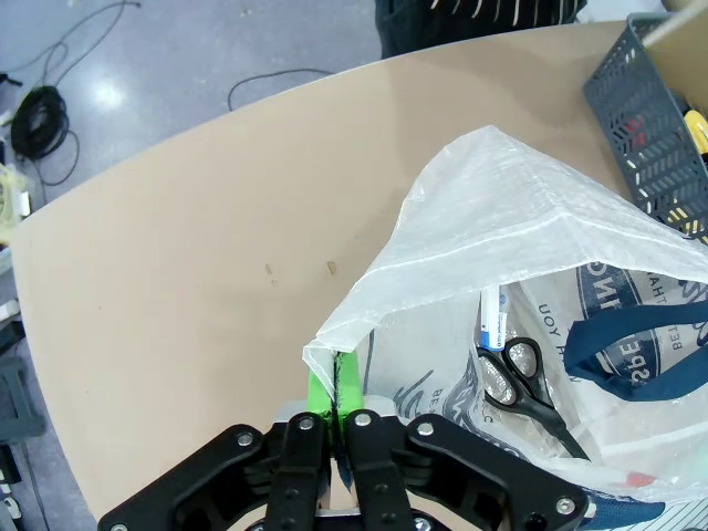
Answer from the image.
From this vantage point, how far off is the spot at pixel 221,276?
Roughly 0.363 metres
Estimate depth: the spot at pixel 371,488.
Roughly 0.082 metres
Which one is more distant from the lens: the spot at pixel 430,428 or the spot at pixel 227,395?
The spot at pixel 227,395
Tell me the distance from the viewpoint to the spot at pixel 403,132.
Roughly 0.378 metres
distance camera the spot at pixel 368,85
Roughly 0.381 metres
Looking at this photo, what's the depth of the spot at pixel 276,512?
Roughly 0.075 metres
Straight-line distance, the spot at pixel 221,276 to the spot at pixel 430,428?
Roughly 0.305 metres
